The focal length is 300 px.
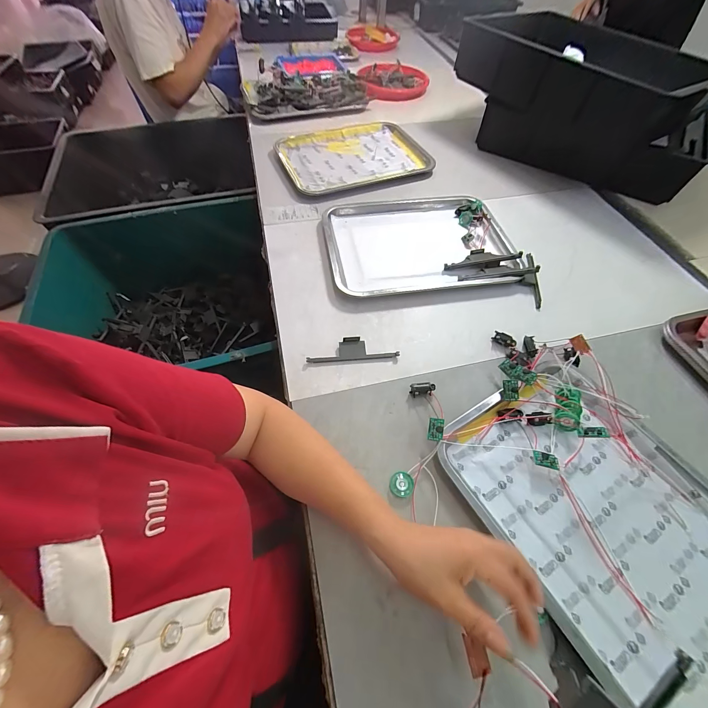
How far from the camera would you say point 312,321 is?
50.5 cm

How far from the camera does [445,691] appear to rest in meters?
0.282

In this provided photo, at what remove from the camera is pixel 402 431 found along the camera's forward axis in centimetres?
40.6

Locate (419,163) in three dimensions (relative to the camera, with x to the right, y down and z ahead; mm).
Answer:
(163, -476, 760)

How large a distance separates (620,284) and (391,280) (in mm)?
420

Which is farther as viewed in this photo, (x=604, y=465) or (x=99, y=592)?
(x=604, y=465)

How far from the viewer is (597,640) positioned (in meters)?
0.297

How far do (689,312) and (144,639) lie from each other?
80.0cm

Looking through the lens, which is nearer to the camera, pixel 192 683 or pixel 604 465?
pixel 192 683

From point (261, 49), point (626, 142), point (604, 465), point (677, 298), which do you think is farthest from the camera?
point (261, 49)

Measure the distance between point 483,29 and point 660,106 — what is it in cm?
46.9

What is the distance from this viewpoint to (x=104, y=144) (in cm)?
112.1

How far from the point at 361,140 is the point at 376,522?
2.970 feet

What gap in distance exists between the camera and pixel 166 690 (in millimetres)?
176

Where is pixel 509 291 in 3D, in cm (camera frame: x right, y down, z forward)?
(28.0, -11.3, 54.9)

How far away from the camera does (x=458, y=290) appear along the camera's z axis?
1.767 ft

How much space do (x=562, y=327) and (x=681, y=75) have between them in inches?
32.65

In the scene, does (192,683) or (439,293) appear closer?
(192,683)

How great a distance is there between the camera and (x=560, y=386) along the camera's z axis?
1.396 ft

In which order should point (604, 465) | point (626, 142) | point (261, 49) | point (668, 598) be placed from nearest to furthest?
1. point (668, 598)
2. point (604, 465)
3. point (626, 142)
4. point (261, 49)

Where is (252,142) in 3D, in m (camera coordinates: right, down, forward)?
(-0.271, -0.564, 0.810)

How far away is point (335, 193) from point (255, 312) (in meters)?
0.361

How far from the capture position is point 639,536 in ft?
1.136
